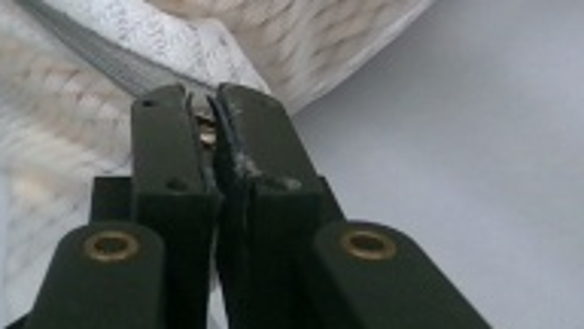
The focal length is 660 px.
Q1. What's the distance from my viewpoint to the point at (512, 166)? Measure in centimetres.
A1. approx. 20.0 cm

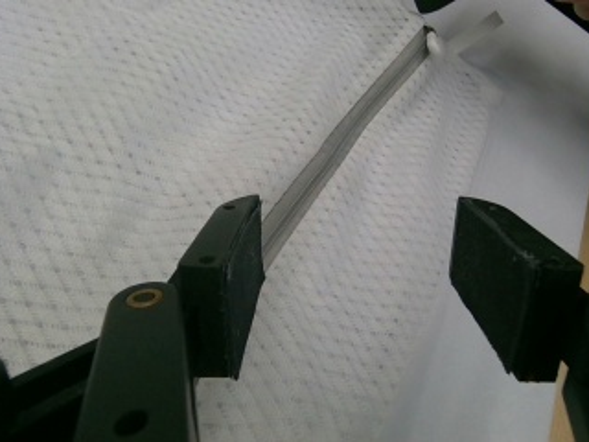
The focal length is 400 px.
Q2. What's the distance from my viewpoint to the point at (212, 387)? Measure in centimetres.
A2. approx. 13.6 cm

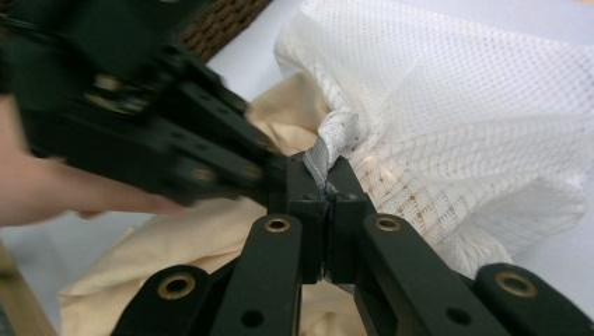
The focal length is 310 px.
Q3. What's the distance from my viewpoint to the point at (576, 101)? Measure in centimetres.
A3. approx. 22.1 cm

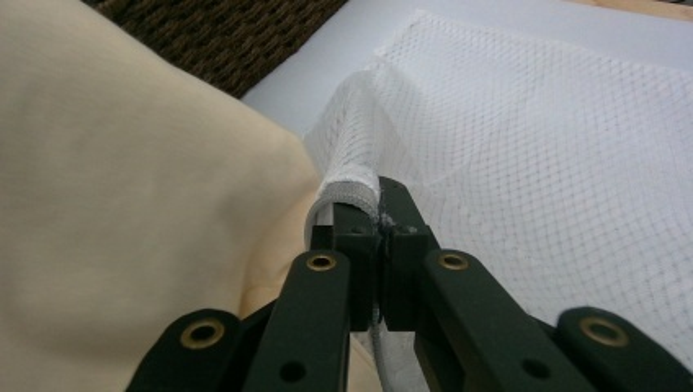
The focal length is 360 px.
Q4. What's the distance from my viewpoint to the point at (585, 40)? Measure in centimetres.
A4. approx. 26.8 cm

